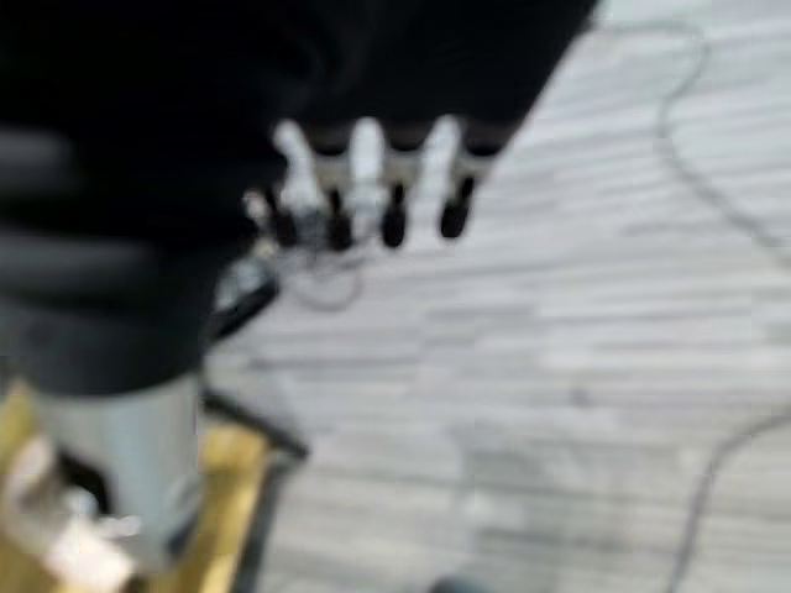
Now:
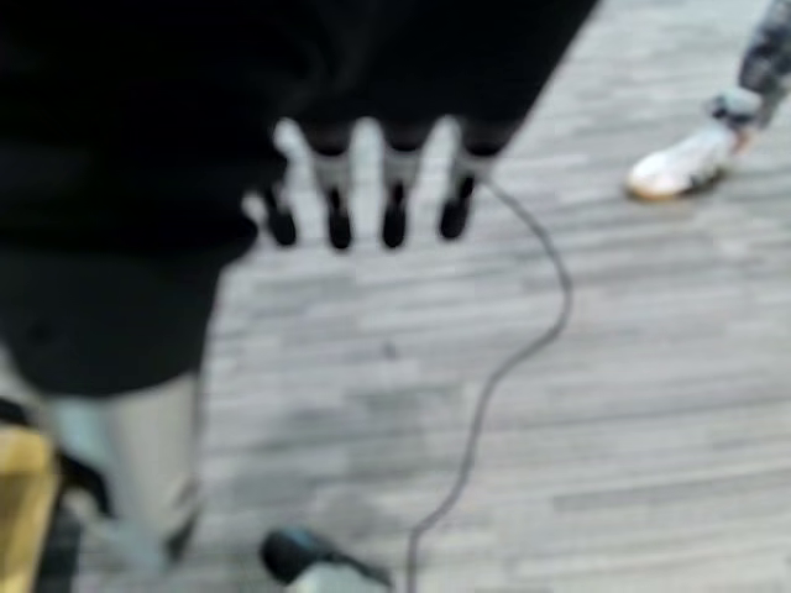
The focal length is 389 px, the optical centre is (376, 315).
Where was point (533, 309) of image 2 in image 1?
[777, 366]
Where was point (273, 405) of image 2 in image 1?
[446, 439]
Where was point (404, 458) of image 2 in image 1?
[602, 527]
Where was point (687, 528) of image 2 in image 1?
out of view
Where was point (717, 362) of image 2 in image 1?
out of view
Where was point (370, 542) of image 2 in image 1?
out of view
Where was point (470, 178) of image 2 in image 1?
on the gripper
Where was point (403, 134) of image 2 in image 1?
on the gripper
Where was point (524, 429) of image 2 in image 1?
[768, 519]
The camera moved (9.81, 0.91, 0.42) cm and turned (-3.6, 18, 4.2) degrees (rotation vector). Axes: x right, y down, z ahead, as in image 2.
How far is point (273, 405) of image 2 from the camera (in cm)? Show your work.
Same point in image 1: (446, 439)
Lens distortion: small
With the camera's turn undone = (446, 439) rotated by (3.6, -18, -4.2) degrees = (330, 411)
Shift in x = 330 - 273 = 57 px
Pixels from centre = 330 - 376 = -46 px
Depth = (focal length * move right - pixels from centre * move ahead) / shift = (389 * 9.81 - (-46) * 0.42) / 57 = (3816.09 - (-19.32)) / 57 = 3835.41 / 57 = 67.3 cm
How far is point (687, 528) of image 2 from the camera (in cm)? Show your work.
Same point in image 1: out of view, so can't triangulate
Estimated depth ~ 52.3 cm
